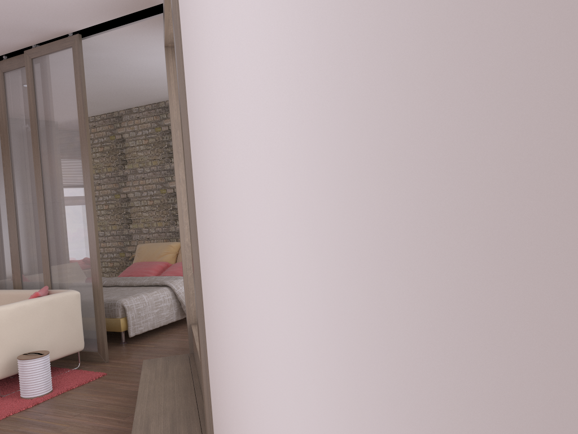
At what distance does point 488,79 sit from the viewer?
21cm

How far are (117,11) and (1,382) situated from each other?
11.4ft

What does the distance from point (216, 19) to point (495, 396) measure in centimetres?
98

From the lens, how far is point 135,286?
655 centimetres

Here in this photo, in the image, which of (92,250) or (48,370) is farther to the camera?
(92,250)

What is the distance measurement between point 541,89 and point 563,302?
77 millimetres

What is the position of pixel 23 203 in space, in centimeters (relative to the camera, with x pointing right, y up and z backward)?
(-287, 14, -542)

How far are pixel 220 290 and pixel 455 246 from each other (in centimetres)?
123

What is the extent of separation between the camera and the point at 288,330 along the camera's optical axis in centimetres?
61

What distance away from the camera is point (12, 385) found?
4.36m

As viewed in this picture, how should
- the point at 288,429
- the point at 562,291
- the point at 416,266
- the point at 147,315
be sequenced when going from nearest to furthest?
the point at 562,291 → the point at 416,266 → the point at 288,429 → the point at 147,315

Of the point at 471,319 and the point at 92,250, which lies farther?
the point at 92,250

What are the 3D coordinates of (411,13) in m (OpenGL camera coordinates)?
(0.06, 0.11, -0.27)

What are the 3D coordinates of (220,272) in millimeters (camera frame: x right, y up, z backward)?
(-189, -152, -1379)

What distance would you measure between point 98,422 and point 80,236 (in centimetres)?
212

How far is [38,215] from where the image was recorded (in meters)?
5.23

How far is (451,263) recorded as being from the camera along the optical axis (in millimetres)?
247

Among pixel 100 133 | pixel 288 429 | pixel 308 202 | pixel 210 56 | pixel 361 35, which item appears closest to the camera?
pixel 361 35

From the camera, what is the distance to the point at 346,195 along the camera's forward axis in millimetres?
380

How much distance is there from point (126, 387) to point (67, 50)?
10.7 feet

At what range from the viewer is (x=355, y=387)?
40cm

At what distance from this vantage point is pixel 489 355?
223 millimetres

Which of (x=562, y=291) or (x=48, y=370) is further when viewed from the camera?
(x=48, y=370)
